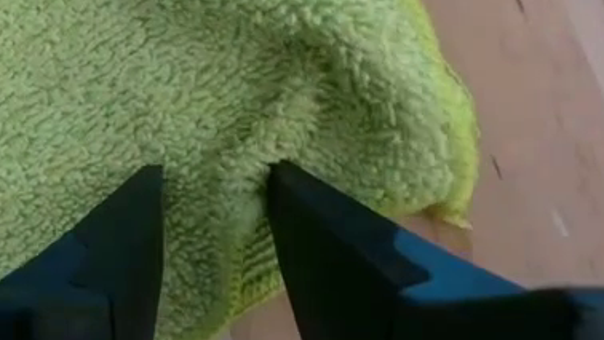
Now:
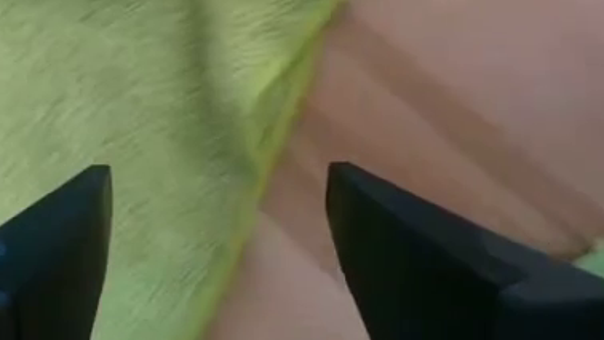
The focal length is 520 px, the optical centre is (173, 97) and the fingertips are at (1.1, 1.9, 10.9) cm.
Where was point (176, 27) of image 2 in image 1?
[231, 101]
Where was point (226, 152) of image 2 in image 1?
[214, 254]
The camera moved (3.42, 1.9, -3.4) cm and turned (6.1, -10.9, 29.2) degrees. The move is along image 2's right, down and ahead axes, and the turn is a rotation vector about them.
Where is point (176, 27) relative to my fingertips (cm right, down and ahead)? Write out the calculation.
Match in image 1: (231, 101)
Lens distortion: small
With the camera's turn undone = (231, 101) rotated by (-6.1, 10.9, -29.2) degrees = (339, 100)
Disparity in x = 339 - 176 = 163 px
Pixels from centre = 339 - 173 = 166 px
Depth = (focal length × move right - pixels from centre × move ahead) / disparity = (520 × 3.42 - 166 × (-3.4)) / 163 = (1778.4 - (-564.4)) / 163 = 2342.8 / 163 = 14.4 cm
Right of the camera = (x - centre x) × depth / focal length = (176 - 173) × 14.4 / 520 = 0.1 cm
Down from the camera = (y - centre y) × depth / focal length = (27 - 97) × 14.4 / 520 = -1.9 cm
Offset = (right, down, depth) - fingertips = (0.1, -1.9, 14.4) - (1.1, 1.9, 10.9) = (-1.0, -3.8, 3.5) cm
Would the fingertips close on that exact spot? no
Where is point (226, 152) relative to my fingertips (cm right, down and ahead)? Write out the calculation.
Match in image 1: (214, 254)
Lens distortion: small
With the camera's turn undone = (214, 254) rotated by (-6.1, 10.9, -29.2) degrees = (409, 254)
Disparity in x = 409 - 226 = 183 px
Pixels from centre = 409 - 173 = 236 px
Depth = (focal length × move right - pixels from centre × move ahead) / disparity = (520 × 3.42 - 236 × (-3.4)) / 183 = (1778.4 - (-802.4)) / 183 = 2580.8 / 183 = 14.1 cm
Right of the camera = (x - centre x) × depth / focal length = (226 - 173) × 14.1 / 520 = 1.4 cm
Down from the camera = (y - centre y) × depth / focal length = (152 - 97) × 14.1 / 520 = 1.5 cm
Offset = (right, down, depth) - fingertips = (1.4, 1.5, 14.1) - (1.1, 1.9, 10.9) = (0.3, -0.4, 3.2) cm
Would the fingertips close on that exact spot? no
